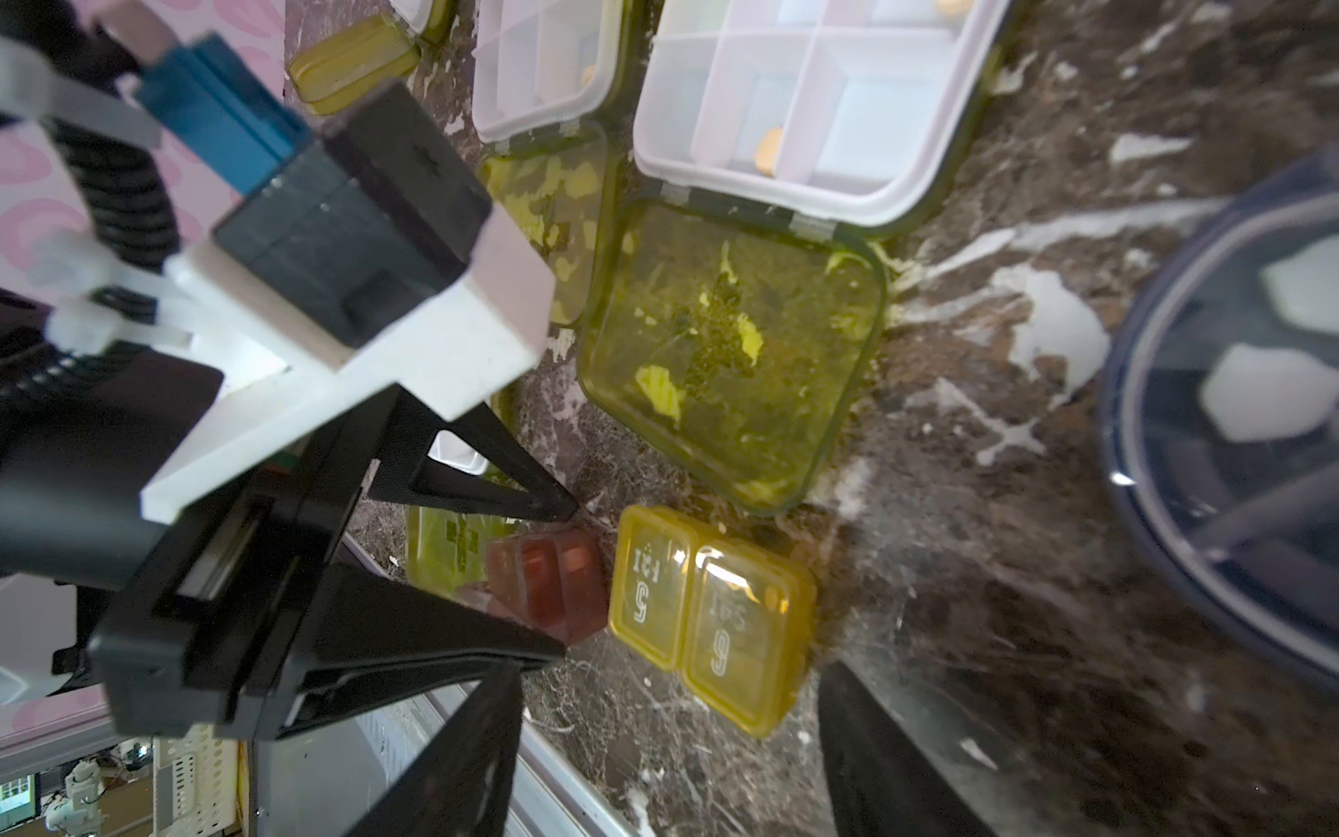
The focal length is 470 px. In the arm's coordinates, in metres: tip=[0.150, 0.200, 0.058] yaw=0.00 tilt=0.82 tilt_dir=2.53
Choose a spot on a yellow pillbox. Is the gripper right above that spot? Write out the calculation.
Yellow pillbox: at (714, 622)
Going straight down, the gripper lands at: (743, 636)
Gap right in the image ≈ -0.009 m
Gap up in the image ≈ 0.001 m
Image right, in the arm's axes = (cos(yaw), sin(yaw)) = (cos(0.00), sin(0.00)) = (1.000, 0.000)
Image up, in the arm's axes = (-sin(yaw), cos(yaw)) = (0.000, 1.000)
Move = gap right × image right + gap up × image up = -0.009 × (1.000, 0.000) + 0.001 × (0.000, 1.000) = (-0.009, 0.001) m
New position = tip + move = (0.150, 0.200) + (-0.009, 0.001) = (0.141, 0.201) m
Distance to move = √((-0.009)² + 0.001²) = 0.009 m
Lined up (within 0.02 m)? 0.009 < 0.02, so yes
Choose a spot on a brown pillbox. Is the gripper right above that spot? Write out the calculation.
Brown pillbox: at (542, 592)
Going straight down, the gripper lands at: (743, 636)
Gap right in the image ≈ -0.087 m
Gap up in the image ≈ -0.012 m (measured in the arm's xy plane; from this camera angle, the point appears above the landing spot)
Image right, in the arm's axes = (cos(yaw), sin(yaw)) = (cos(0.00), sin(0.00)) = (1.000, 0.000)
Image up, in the arm's axes = (-sin(yaw), cos(yaw)) = (0.000, 1.000)
Move = gap right × image right + gap up × image up = -0.087 × (1.000, 0.000) + (-0.012) × (0.000, 1.000) = (-0.087, -0.012) m
New position = tip + move = (0.150, 0.200) + (-0.087, -0.012) = (0.063, 0.188) m
Distance to move = √((-0.087)² + (-0.012)²) = 0.088 m
Lined up (within 0.02 m)? 0.088 ≥ 0.02, so no
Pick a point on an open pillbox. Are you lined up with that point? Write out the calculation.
Open pillbox: at (796, 94)
Going straight down, the gripper lands at: (743, 636)
Gap right in the image ≈ 0.011 m
Gap up in the image ≈ 0.121 m
Image right, in the arm's axes = (cos(yaw), sin(yaw)) = (cos(0.00), sin(0.00)) = (1.000, 0.000)
Image up, in the arm's axes = (-sin(yaw), cos(yaw)) = (0.000, 1.000)
Move = gap right × image right + gap up × image up = 0.011 × (1.000, 0.000) + 0.121 × (0.000, 1.000) = (0.011, 0.121) m
New position = tip + move = (0.150, 0.200) + (0.011, 0.121) = (0.161, 0.321) m
Distance to move = √(0.011² + 0.121²) = 0.121 m
Lined up (within 0.02 m)? 0.121 ≥ 0.02, so no
